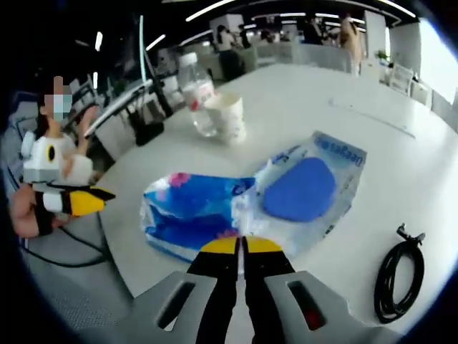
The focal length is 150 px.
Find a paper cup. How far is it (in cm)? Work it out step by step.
Location: (225, 107)
Opposite edges: (211, 120), (243, 116)
Apparent size = √((243 − 211)² + (120 − 116)²) = 32 px
Actual size ≈ 5.2 cm
Depth = focal length × actual size ÷ apparent size = 150 × 5.2 ÷ 32 = 24.4 cm
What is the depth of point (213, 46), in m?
2.963
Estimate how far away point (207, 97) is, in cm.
25.5
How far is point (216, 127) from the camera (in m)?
0.252
